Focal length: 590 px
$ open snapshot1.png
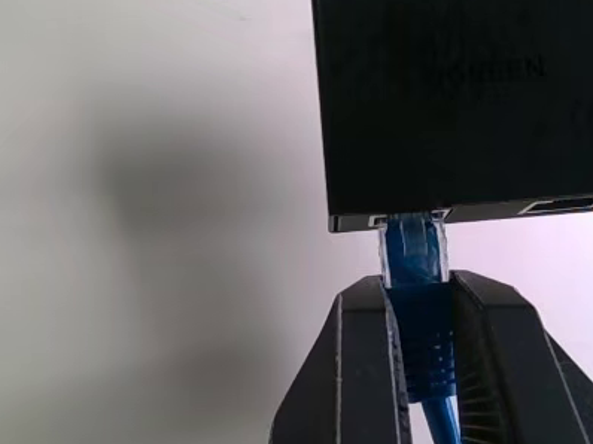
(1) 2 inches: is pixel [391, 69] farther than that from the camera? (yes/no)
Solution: Yes
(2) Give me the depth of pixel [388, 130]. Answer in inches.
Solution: Roughly 3.6 inches
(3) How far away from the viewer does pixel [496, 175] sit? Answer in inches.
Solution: Roughly 3.4 inches
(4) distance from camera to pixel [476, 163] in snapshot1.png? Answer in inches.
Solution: Roughly 3.5 inches
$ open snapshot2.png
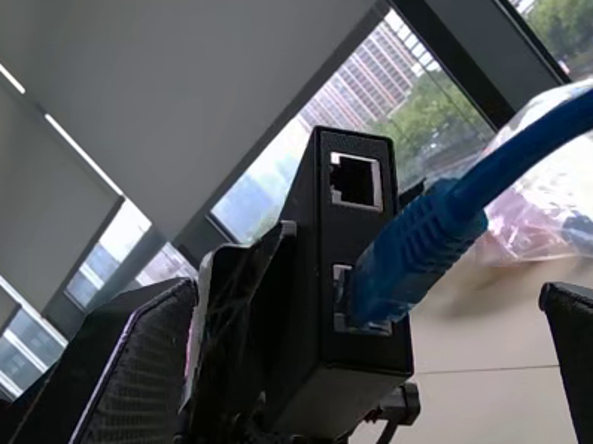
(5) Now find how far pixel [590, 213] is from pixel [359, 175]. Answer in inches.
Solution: Roughly 15.0 inches
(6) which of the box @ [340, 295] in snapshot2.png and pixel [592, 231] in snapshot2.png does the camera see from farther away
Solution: Pixel [592, 231] in snapshot2.png
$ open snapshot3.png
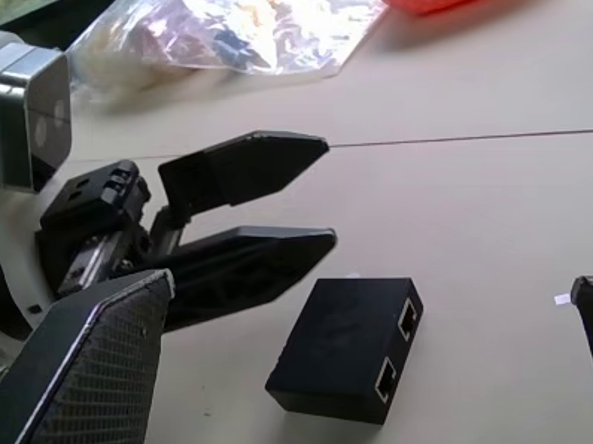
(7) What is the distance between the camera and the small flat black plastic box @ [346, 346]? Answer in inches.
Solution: Roughly 8.5 inches
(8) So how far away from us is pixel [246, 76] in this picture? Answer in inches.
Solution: Roughly 20.7 inches
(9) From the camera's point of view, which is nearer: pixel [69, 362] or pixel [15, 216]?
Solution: Pixel [69, 362]
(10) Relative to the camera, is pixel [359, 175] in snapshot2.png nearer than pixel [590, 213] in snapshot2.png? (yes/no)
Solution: Yes
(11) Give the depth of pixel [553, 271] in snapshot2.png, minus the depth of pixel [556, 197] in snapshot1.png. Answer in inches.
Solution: 15.4 inches
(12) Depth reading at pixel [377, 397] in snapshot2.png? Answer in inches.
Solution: Roughly 4.6 inches
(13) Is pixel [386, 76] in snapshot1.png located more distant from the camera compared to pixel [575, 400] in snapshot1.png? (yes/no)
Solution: Yes
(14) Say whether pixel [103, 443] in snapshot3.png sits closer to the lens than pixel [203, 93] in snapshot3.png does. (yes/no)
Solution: Yes
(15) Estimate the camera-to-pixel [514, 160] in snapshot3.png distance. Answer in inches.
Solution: Roughly 10.6 inches
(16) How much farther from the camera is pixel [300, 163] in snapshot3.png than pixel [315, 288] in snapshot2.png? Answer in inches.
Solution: 5.4 inches
